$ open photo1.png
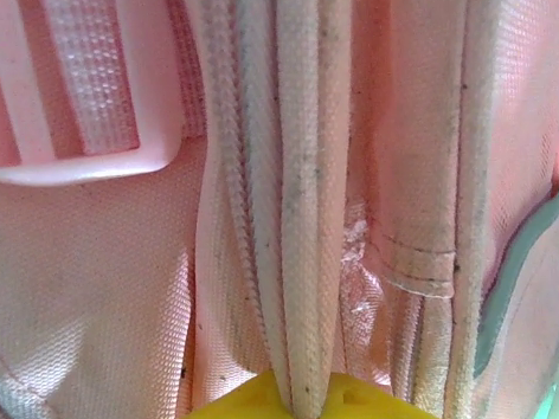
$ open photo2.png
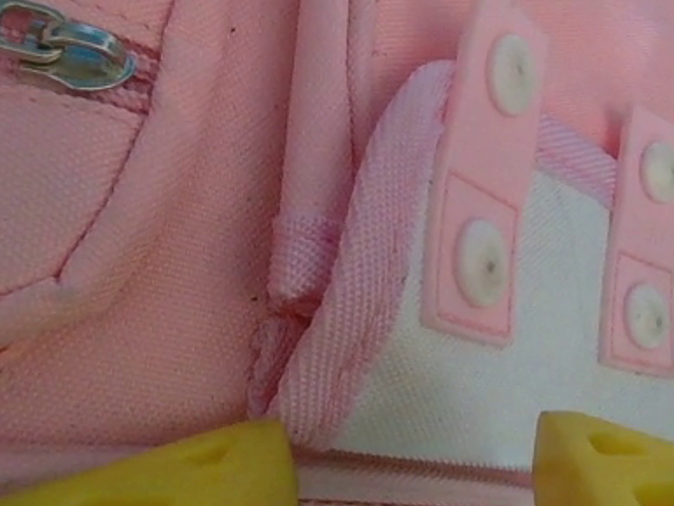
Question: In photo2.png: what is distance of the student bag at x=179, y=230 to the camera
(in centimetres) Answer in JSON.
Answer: {"estimate_cm": 9.4}

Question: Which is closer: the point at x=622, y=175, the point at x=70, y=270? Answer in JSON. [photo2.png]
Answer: {"estimate": "point at x=70, y=270"}

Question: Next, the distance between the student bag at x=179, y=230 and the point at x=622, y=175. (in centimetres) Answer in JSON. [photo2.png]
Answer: {"estimate_cm": 8.4}

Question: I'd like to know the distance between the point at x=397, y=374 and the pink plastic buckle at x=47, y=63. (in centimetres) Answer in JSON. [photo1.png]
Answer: {"estimate_cm": 8.9}

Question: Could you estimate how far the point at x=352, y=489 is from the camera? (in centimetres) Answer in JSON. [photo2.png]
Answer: {"estimate_cm": 9.4}

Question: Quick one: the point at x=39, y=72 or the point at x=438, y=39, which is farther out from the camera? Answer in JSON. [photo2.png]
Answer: {"estimate": "point at x=438, y=39"}

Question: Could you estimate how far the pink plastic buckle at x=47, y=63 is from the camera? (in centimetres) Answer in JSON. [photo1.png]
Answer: {"estimate_cm": 7.6}

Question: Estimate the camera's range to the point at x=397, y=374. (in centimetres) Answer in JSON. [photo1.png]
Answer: {"estimate_cm": 9.9}

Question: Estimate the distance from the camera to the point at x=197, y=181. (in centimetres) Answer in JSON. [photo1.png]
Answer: {"estimate_cm": 9.6}

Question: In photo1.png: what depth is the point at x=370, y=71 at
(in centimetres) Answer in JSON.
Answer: {"estimate_cm": 8.7}

